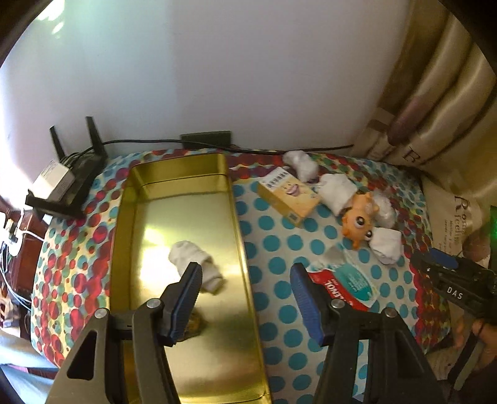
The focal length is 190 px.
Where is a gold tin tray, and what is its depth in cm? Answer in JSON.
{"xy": [186, 165], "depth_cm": 29.2}
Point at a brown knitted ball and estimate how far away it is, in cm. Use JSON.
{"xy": [194, 326], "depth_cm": 18.2}
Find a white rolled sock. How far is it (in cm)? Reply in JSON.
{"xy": [187, 254], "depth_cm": 20.1}
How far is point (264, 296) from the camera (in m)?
0.210
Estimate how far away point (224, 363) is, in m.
0.167
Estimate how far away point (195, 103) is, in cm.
30.6
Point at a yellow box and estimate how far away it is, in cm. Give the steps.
Position in the image: (287, 196)
Edges: (265, 175), (310, 213)
Apparent size = √((310 − 265)² + (213 − 175)²) = 59 px
Actual size ≈ 9.1 cm
Distance from the camera = focal length × actual size ÷ apparent size = 190 × 9.1 ÷ 59 = 29.3 cm
